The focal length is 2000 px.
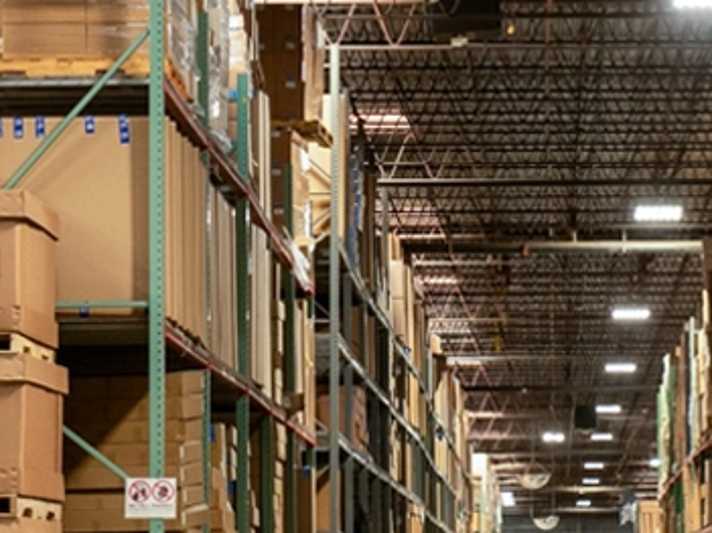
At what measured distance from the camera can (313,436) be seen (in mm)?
15970

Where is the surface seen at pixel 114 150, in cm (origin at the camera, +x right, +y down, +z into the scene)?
(-117, -56, 1003)

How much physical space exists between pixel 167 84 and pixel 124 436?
196 cm

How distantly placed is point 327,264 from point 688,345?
417 inches

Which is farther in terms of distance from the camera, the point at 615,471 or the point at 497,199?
the point at 615,471

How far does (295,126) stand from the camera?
1590cm

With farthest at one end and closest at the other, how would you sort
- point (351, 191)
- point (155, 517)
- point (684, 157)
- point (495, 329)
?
point (495, 329), point (684, 157), point (351, 191), point (155, 517)

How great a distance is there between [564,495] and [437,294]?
113 ft

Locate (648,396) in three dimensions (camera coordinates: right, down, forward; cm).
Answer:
(788, 350, 5363)

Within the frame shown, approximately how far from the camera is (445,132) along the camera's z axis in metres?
31.2

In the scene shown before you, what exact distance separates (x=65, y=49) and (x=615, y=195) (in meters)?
25.3

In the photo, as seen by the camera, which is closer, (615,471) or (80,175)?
(80,175)

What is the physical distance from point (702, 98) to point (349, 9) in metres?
6.50

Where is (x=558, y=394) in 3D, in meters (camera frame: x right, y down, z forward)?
(5.55, 3.50, 54.65)

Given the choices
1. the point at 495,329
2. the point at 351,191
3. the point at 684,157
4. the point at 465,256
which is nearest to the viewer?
the point at 351,191

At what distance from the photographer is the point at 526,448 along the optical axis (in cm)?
6483

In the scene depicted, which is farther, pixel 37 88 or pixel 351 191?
pixel 351 191

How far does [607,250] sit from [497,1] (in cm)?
1274

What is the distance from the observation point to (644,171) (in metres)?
33.4

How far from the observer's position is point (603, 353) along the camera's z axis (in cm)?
4863

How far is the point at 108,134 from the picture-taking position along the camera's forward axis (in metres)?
10.0

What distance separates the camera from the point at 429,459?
29.9m

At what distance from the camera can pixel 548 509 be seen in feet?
256
